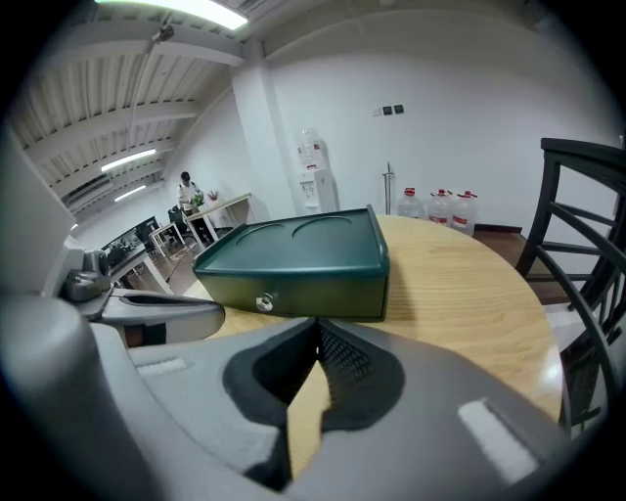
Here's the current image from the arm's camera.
(1) What distance is the box @ column 293, row 259 from the camera at? Tell me briefly.
Solution: Its depth is about 136 millimetres.
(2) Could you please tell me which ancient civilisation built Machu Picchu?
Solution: The Inca civilisation
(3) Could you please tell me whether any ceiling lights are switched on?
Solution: Yes, the ceiling lights are switched on.
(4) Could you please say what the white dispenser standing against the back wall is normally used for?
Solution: Dispensing drinking water
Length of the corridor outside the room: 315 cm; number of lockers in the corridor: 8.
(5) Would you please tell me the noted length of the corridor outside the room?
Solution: The corridor outside the room is noted as 315 cm long.
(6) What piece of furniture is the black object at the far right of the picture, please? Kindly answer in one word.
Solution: Chair
